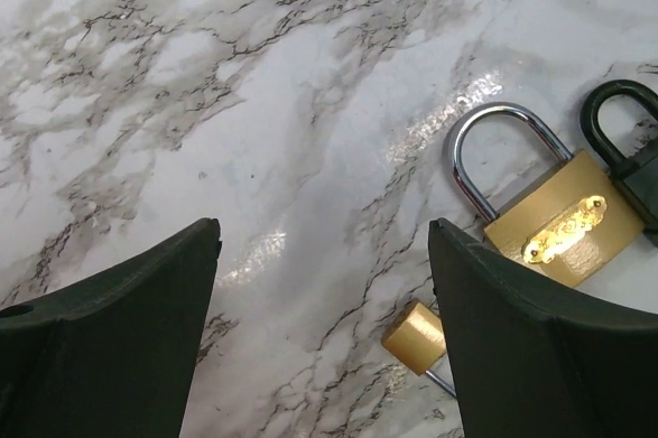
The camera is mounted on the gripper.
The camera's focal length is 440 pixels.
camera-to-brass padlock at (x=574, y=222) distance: 22 centimeters
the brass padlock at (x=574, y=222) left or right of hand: right
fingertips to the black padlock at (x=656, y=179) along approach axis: 5 centimeters
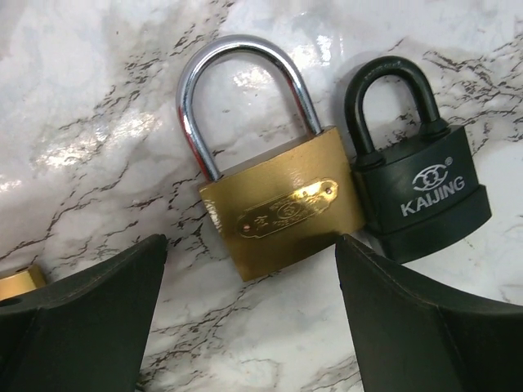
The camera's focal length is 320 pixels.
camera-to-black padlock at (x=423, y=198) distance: 14 centimeters
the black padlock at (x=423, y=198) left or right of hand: right
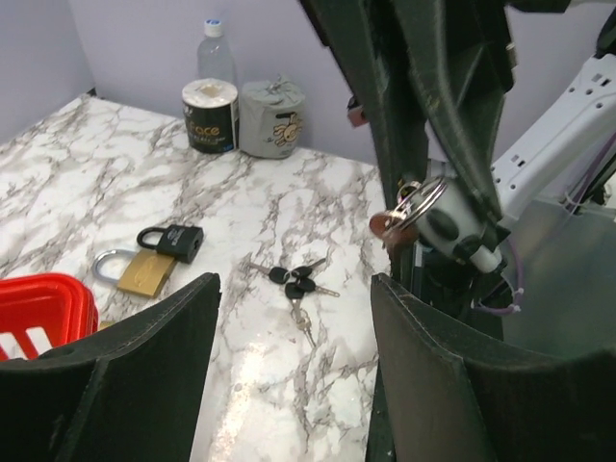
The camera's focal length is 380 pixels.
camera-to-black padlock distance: 52 centimeters
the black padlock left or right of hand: left
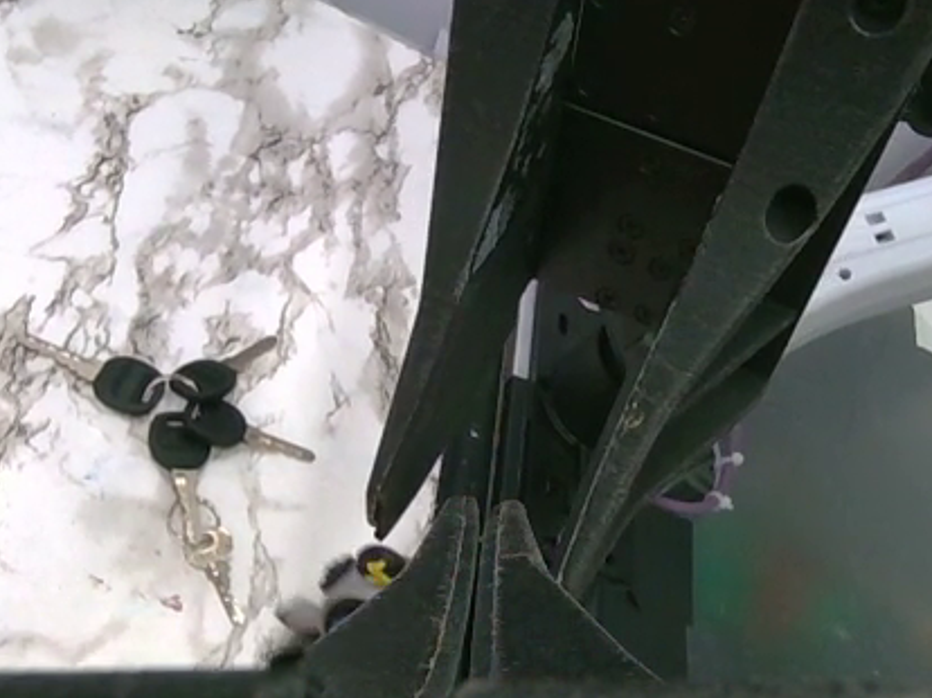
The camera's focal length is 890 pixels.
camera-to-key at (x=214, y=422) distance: 40 centimeters
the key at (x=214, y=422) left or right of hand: left
